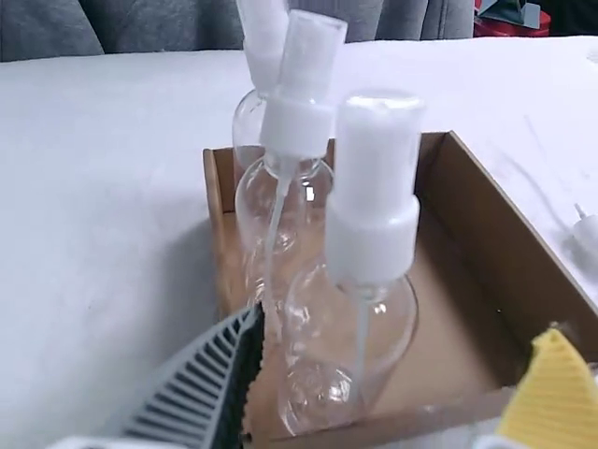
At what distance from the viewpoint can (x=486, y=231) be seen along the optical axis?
0.772ft

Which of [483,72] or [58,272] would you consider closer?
[58,272]

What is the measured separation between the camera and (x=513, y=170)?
0.306m

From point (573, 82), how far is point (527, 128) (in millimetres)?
107

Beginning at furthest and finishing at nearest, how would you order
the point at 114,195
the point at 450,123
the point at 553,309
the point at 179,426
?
the point at 450,123 → the point at 114,195 → the point at 553,309 → the point at 179,426

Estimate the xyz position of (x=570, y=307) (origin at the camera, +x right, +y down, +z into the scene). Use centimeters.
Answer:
(11.8, 3.6, 18.6)

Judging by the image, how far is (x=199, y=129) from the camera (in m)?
0.308

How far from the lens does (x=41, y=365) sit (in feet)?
0.629

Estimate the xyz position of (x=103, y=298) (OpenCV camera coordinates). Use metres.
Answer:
(-0.100, 0.037, 0.215)

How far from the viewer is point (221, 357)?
0.308 feet

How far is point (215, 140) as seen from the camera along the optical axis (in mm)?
301

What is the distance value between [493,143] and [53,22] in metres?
0.387

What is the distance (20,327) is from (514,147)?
33.9cm

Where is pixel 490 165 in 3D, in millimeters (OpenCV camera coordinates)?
(138, -44, 308)

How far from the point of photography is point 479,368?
0.205 metres

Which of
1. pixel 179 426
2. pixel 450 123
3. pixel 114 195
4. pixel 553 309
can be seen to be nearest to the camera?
pixel 179 426

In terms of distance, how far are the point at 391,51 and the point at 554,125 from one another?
0.159m

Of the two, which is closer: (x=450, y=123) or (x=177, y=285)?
(x=177, y=285)

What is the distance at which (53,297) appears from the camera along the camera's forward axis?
8.40 inches

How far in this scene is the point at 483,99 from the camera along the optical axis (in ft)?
1.196

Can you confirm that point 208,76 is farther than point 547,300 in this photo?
Yes

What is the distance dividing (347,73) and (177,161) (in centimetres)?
18.1

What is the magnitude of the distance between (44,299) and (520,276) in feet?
0.785
